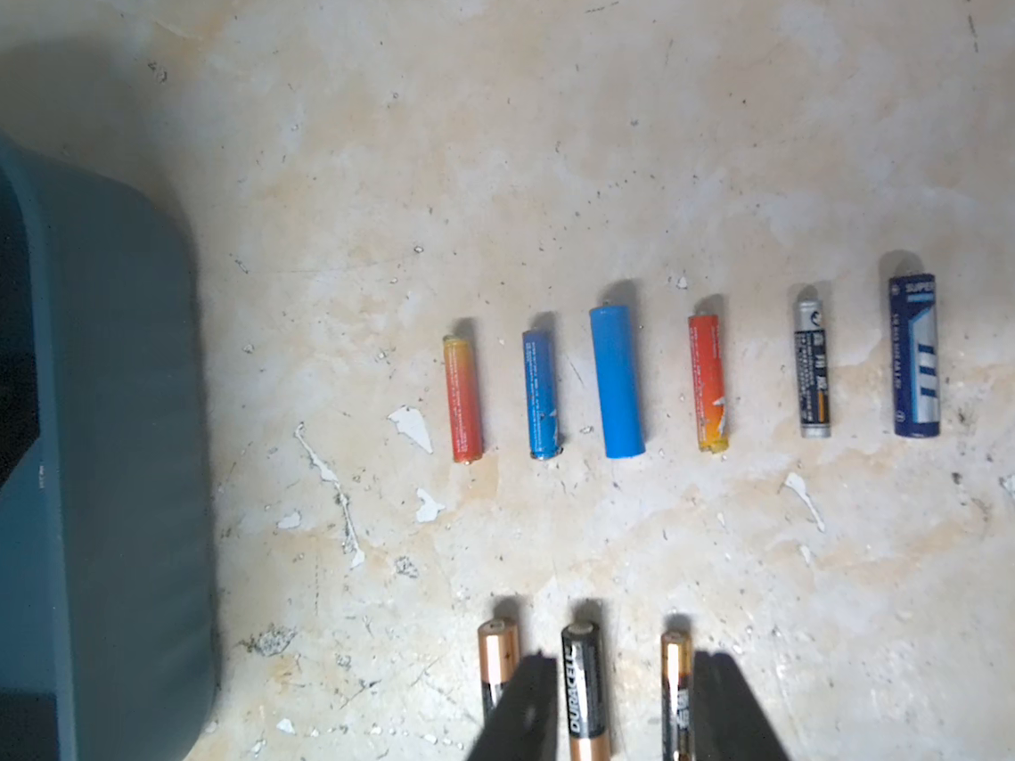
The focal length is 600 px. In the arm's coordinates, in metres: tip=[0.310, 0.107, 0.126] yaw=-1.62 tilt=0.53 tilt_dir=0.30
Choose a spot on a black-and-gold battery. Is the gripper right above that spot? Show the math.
Black-and-gold battery: at (583, 654)
Spot straight below the gripper: (665, 514)
Offset right in the image ~ -0.027 m
Offset up in the image ~ -0.043 m
Image right, in the arm's axes = (cos(yaw), sin(yaw)) = (cos(-1.62), sin(-1.62)) = (-0.049, -0.999)
Image up, in the arm's axes = (-sin(yaw), cos(yaw)) = (0.999, -0.049)
Move = offset right * image right + offset up * image up = -0.027 * (-0.049, -0.999) + (-0.043) * (0.999, -0.049) = (-0.042, 0.029) m
Goal = tip + move = (0.310, 0.107) + (-0.042, 0.029) = (0.268, 0.136) m
Length of the move = sqrt((-0.042)**2 + 0.029**2) = 0.051 m
Lined up (within 0.02 m)? 0.051 >= 0.02, so no
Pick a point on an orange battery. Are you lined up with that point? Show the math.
Orange battery: at (701, 327)
Spot straight below the gripper: (665, 514)
Offset right in the image ~ 0.012 m
Offset up in the image ~ 0.061 m
Image right, in the arm's axes = (cos(yaw), sin(yaw)) = (cos(-1.62), sin(-1.62)) = (-0.049, -0.999)
Image up, in the arm's axes = (-sin(yaw), cos(yaw)) = (0.999, -0.049)
Move = offset right * image right + offset up * image up = 0.012 * (-0.049, -0.999) + 0.061 * (0.999, -0.049) = (0.060, -0.015) m
Goal = tip + move = (0.310, 0.107) + (0.060, -0.015) = (0.370, 0.092) m
Length of the move = sqrt(0.060**2 + (-0.015)**2) = 0.062 m
Lined up (within 0.02 m)? 0.062 >= 0.02, so no
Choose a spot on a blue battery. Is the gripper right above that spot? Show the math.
Blue battery: at (612, 320)
Spot straight below the gripper: (665, 514)
Offset right in the image ~ -0.017 m
Offset up in the image ~ 0.062 m
Image right, in the arm's axes = (cos(yaw), sin(yaw)) = (cos(-1.62), sin(-1.62)) = (-0.049, -0.999)
Image up, in the arm's axes = (-sin(yaw), cos(yaw)) = (0.999, -0.049)
Move = offset right * image right + offset up * image up = -0.017 * (-0.049, -0.999) + 0.062 * (0.999, -0.049) = (0.063, 0.014) m
Goal = tip + move = (0.310, 0.107) + (0.063, 0.014) = (0.373, 0.121) m
Length of the move = sqrt(0.063**2 + 0.014**2) = 0.065 m
Lined up (within 0.02 m)? 0.065 >= 0.02, so no
